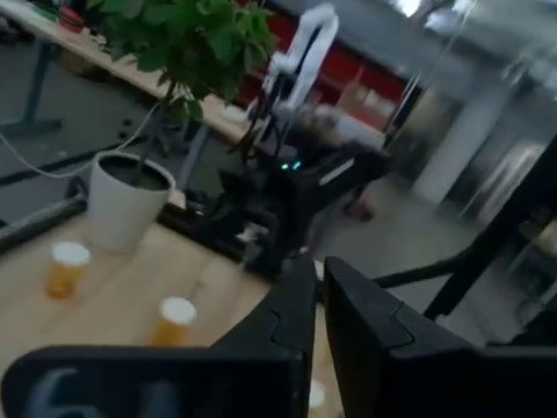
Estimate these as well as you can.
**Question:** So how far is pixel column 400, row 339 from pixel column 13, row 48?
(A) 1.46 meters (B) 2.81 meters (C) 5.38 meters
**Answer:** (C)

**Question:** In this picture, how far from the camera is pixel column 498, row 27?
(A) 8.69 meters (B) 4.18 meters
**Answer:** (B)

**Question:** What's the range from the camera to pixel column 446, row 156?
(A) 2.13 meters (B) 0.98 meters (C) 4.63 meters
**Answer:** (C)

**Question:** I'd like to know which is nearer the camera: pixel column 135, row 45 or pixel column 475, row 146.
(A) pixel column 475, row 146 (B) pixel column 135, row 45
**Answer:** (B)

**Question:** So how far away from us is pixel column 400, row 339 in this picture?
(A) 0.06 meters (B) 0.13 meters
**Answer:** (A)

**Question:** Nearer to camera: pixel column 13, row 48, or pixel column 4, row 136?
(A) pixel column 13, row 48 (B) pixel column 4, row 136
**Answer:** (B)

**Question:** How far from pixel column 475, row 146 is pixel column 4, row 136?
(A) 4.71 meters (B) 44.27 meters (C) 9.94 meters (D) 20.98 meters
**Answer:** (A)

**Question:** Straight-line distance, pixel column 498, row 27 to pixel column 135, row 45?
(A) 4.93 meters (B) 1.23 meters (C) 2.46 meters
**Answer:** (A)

